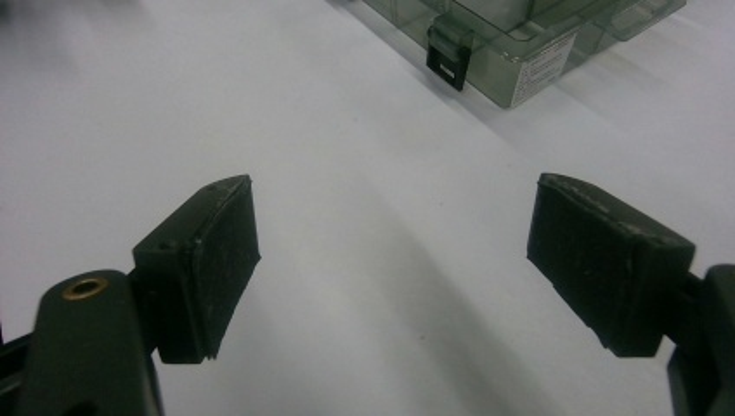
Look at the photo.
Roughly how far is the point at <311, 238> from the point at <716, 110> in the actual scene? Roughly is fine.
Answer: 0.20 m.
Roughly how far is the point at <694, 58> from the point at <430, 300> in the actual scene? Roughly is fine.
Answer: 0.20 m.
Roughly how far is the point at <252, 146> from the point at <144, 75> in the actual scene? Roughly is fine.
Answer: 0.11 m.
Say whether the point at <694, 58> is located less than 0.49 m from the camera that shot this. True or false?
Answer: True.
